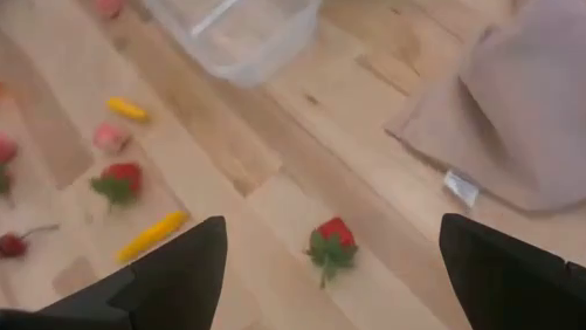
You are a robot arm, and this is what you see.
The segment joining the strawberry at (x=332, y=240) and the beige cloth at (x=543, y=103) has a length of 0.162 metres.
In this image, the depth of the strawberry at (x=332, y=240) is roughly 0.260 metres.
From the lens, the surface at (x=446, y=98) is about 0.292 metres away.
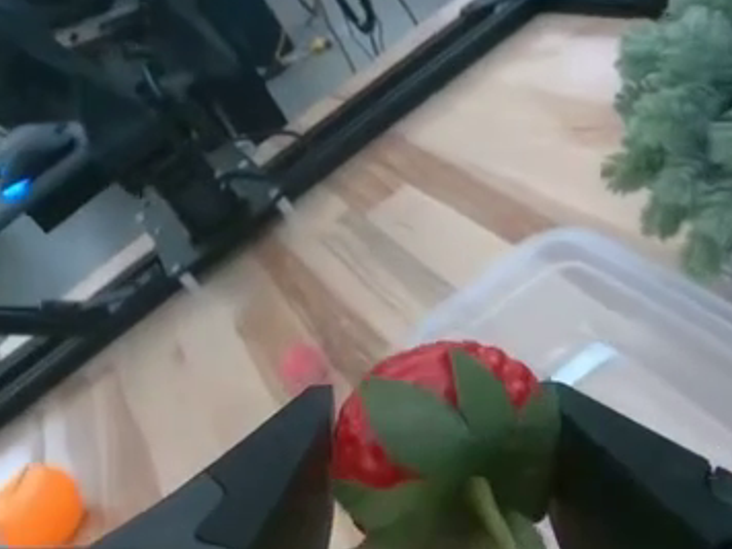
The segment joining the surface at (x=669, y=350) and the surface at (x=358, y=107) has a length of 0.426 metres.
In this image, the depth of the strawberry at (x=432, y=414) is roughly 0.088 metres.
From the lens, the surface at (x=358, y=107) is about 0.651 metres away.
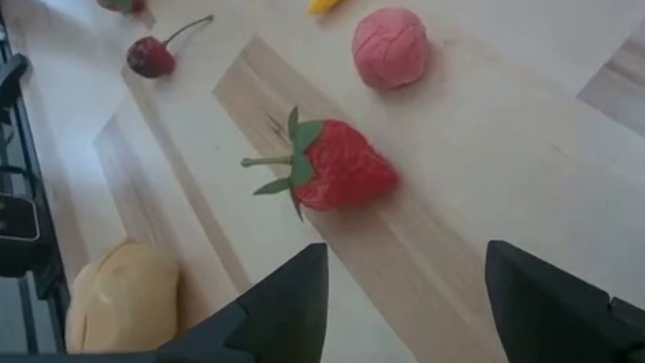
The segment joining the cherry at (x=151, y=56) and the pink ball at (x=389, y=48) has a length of 0.164 metres.
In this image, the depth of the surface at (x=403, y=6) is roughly 0.177 metres.
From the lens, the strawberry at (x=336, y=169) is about 0.142 metres away.
